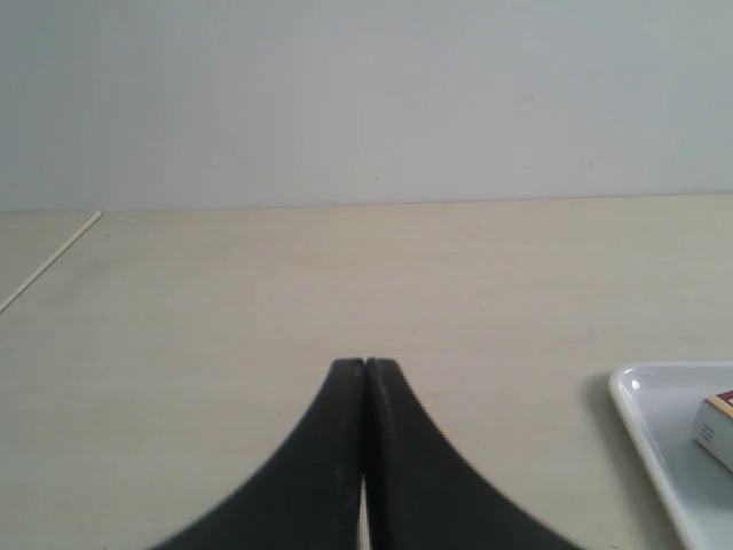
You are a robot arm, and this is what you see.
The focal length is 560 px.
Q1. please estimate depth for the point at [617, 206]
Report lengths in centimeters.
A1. ~64.9 centimeters

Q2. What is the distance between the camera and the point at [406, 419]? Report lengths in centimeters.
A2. ~9.0 centimeters

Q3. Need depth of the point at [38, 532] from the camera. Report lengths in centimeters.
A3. ~32.5 centimeters

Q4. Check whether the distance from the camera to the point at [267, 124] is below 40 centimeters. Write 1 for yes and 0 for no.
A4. 0

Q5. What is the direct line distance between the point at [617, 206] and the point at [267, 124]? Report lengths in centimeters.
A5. ~41.2 centimeters

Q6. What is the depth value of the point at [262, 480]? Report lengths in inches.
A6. ~2.9 inches

